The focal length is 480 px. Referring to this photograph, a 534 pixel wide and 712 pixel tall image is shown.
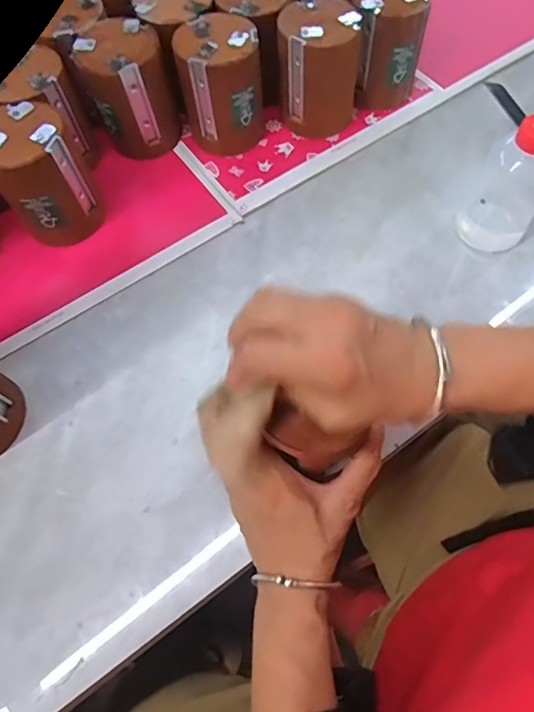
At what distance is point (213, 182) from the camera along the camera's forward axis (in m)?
0.494

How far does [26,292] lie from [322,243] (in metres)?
0.290

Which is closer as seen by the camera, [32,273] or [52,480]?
[52,480]

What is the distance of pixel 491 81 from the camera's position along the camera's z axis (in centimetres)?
53.8

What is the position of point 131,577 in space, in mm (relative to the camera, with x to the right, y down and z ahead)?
(-97, 158, 345)

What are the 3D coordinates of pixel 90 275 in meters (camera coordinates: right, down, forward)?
(-0.177, -0.080, 0.482)

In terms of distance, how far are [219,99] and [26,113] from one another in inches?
6.62

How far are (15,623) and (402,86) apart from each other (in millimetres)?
597

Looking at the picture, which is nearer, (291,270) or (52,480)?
(52,480)

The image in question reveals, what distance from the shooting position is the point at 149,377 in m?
0.411

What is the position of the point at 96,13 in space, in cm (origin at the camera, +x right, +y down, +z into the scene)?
(-16.4, -32.9, 46.0)

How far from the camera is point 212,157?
0.506 m

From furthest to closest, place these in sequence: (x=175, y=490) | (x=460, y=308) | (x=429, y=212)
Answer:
(x=429, y=212) > (x=460, y=308) > (x=175, y=490)

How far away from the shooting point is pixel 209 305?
43.5 centimetres

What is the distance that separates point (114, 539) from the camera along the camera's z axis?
0.355 metres

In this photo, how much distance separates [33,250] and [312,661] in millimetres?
434

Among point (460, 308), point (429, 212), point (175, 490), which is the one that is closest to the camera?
point (175, 490)

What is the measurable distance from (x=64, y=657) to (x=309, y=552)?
184 mm

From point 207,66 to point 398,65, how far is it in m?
0.199

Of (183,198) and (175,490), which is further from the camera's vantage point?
(183,198)

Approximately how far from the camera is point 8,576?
351 millimetres

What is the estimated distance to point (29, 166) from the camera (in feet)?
1.273

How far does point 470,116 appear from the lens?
514mm
